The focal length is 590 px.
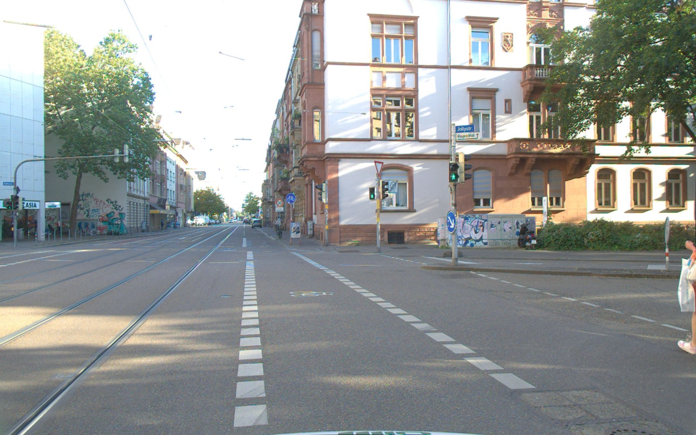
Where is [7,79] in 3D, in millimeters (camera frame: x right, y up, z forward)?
(-26909, 9910, 45429)

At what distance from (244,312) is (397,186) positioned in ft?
64.5

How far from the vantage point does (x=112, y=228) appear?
210 ft

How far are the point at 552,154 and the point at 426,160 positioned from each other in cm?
728

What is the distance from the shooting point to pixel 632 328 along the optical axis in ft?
27.0

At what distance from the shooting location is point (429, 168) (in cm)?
3346

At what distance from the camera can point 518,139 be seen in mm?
33214

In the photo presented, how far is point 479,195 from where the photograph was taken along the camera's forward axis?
3403cm

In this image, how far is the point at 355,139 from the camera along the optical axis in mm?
32614

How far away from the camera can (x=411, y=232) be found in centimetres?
3312

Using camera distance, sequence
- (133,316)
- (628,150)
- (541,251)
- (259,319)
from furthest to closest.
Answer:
(628,150), (541,251), (133,316), (259,319)

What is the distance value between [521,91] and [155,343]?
30888 mm

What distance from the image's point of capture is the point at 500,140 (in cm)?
3400

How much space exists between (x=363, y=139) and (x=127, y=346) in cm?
2635

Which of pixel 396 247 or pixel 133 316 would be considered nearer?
pixel 133 316

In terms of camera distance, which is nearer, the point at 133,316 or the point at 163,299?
the point at 133,316

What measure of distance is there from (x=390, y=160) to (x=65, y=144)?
45.2 m

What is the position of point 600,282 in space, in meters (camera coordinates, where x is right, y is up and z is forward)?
(5.71, -1.51, 13.55)

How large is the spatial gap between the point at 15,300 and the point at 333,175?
71.4 ft

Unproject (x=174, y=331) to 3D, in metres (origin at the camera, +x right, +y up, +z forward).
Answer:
(-2.46, -1.53, 8.01)

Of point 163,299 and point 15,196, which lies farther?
point 15,196

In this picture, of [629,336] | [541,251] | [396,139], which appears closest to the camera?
[629,336]

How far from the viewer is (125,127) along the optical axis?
59.1 m
